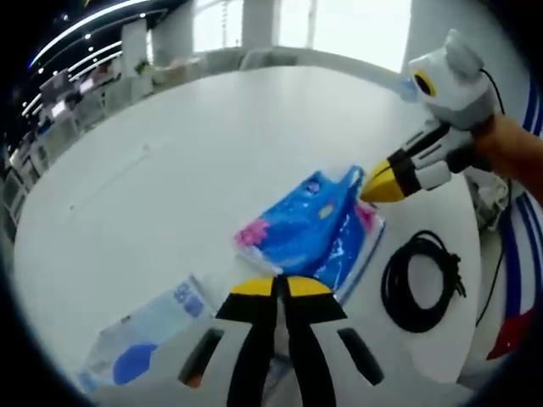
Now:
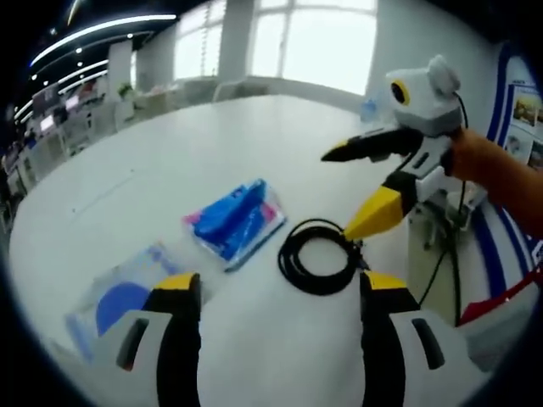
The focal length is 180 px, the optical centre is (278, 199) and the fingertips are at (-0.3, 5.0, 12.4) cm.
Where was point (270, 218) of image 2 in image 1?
[368, 226]
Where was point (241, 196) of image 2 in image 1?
[325, 192]
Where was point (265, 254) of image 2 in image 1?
[368, 283]
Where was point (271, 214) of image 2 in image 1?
[367, 219]
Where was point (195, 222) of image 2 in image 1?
[259, 242]
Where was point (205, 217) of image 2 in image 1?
[275, 231]
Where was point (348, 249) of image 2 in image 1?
[442, 266]
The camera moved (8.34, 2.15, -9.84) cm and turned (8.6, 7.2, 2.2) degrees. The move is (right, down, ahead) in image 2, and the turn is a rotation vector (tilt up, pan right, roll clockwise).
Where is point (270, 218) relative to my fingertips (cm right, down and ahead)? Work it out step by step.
Match in image 1: (368, 226)
Lens distortion: too large to triangulate
Depth by eye: about 26.8 cm
Right of the camera = (x - centre x) * depth / focal length = (270 - 278) * 26.8 / 180 = -1.2 cm
Down from the camera = (y - centre y) * depth / focal length = (218 - 199) * 26.8 / 180 = 2.8 cm
Offset = (right, down, depth) - fingertips = (-1.2, 2.8, 26.8) - (-0.3, 5.0, 12.4) = (-0.9, -2.2, 14.4) cm
Is that point where the fingertips would close? no
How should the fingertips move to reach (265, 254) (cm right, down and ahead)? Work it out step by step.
Match in image 1: (368, 283)
Lens distortion: too large to triangulate
Depth by eye: about 22.7 cm
Right of the camera: about -1.8 cm
Down from the camera: about 7.2 cm
Offset = (right, down, depth) - fingertips = (-1.8, 7.2, 22.7) - (-0.3, 5.0, 12.4) = (-1.5, 2.2, 10.3) cm
Is that point where the fingertips would close? no
